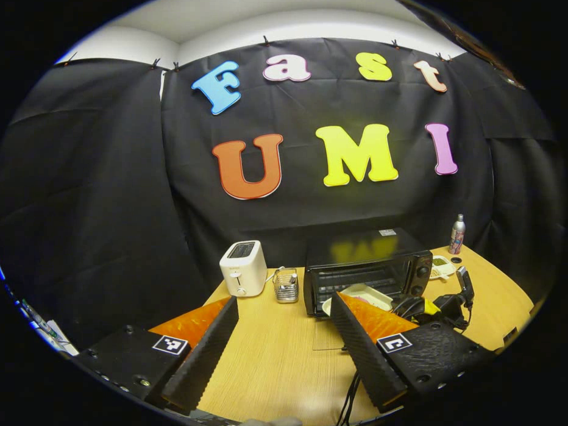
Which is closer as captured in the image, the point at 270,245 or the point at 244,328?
the point at 244,328

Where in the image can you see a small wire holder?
(286, 286)

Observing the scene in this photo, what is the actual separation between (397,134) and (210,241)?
3.428 feet

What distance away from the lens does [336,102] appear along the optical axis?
71.0 cm

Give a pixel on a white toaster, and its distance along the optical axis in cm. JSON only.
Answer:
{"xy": [243, 267], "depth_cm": 55.4}

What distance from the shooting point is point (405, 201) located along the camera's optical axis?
742 millimetres

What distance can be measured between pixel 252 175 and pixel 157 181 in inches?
16.80

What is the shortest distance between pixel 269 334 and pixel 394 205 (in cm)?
73.7

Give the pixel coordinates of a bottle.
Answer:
(457, 234)

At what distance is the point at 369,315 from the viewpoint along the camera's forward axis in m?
0.100

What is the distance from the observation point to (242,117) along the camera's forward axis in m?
0.776

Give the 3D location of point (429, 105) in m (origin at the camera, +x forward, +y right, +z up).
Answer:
(0.622, 0.735, 0.624)

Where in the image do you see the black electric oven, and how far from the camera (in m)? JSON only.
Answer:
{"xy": [364, 260], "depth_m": 0.411}

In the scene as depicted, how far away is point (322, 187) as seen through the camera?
2.582 ft

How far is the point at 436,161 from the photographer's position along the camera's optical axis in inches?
26.75

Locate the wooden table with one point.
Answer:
(275, 370)

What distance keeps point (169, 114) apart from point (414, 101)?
47.38 inches

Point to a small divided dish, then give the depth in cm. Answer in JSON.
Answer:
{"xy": [442, 266], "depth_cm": 50.8}

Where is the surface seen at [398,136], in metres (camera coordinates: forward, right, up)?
(0.703, 0.511, 0.390)

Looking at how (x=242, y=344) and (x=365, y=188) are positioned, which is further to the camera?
(x=365, y=188)

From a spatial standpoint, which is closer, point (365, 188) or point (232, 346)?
point (232, 346)

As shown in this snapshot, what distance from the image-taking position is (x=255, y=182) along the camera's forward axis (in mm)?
810

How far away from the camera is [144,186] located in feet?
2.121
